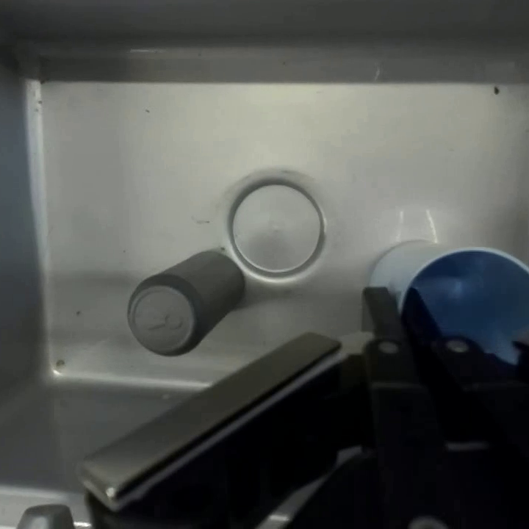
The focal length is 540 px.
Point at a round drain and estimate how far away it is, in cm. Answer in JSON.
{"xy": [275, 225], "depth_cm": 22.6}
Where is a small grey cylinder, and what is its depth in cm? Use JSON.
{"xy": [184, 298], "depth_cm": 17.1}
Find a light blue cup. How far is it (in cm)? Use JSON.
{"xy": [481, 291], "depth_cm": 19.1}
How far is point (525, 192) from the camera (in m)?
0.210
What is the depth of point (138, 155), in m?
0.226
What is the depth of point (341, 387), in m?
0.122
